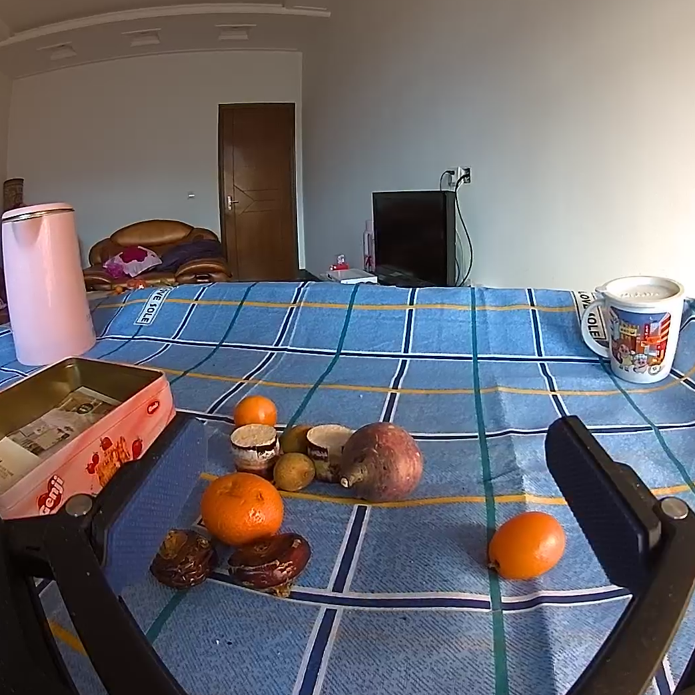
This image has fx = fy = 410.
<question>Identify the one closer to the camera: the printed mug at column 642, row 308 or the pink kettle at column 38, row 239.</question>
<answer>The printed mug</answer>
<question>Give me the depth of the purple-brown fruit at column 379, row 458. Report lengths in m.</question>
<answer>0.222 metres</answer>
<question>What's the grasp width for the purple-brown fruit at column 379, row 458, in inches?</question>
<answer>1.9 inches</answer>
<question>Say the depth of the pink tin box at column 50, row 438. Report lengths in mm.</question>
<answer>263 millimetres</answer>
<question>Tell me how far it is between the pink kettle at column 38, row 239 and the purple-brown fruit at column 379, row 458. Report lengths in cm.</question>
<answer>50.6 centimetres</answer>
